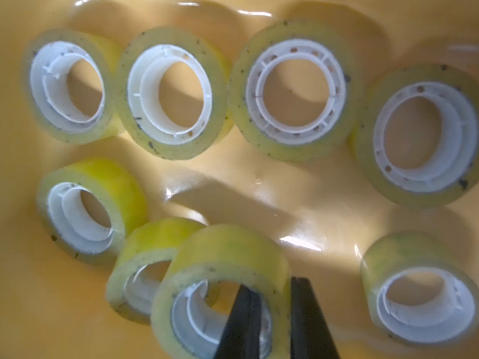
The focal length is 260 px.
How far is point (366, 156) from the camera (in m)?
0.094
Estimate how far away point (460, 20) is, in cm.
8.6
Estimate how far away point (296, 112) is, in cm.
10.9
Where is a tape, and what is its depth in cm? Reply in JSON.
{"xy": [162, 47], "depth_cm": 9.4}
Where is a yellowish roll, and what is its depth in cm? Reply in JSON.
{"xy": [91, 241], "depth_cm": 12.8}
